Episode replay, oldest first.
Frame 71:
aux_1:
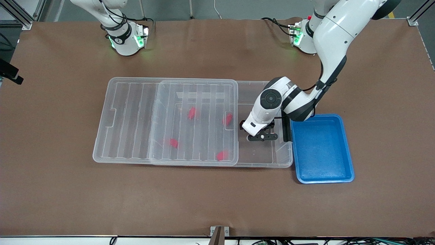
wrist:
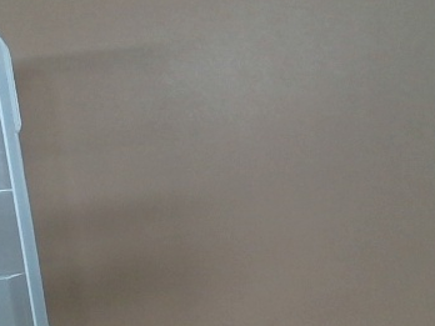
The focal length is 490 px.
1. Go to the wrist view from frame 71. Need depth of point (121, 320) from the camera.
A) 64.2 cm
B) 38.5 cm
A)
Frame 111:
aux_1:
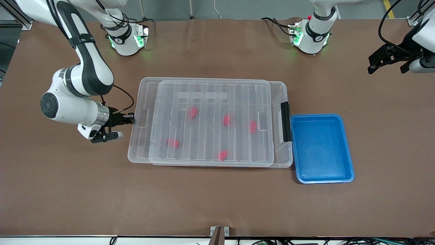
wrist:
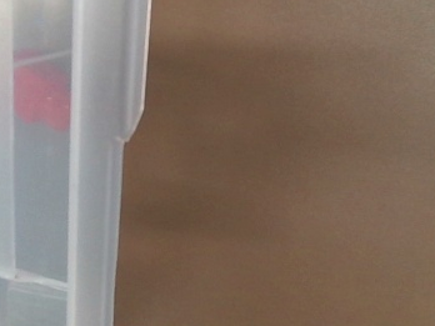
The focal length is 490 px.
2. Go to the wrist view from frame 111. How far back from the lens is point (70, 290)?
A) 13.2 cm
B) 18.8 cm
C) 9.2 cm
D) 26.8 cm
B)
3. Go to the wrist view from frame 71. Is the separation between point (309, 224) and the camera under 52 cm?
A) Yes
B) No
B)
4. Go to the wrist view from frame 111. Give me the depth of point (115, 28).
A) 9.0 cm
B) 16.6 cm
B)
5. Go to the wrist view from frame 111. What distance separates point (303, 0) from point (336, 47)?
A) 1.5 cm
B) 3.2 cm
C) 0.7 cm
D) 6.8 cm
B)
